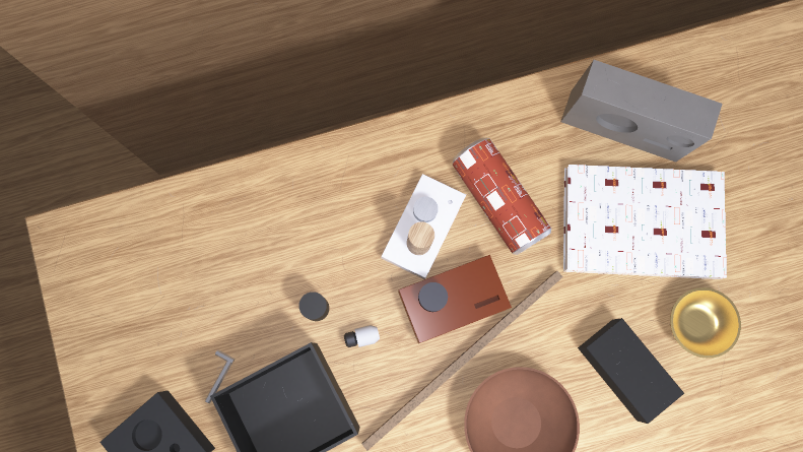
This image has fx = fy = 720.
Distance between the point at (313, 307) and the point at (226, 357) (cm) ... 12.2
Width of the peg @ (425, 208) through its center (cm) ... 2.9
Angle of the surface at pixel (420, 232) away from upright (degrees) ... 90
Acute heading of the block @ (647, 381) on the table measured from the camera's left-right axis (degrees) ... 52
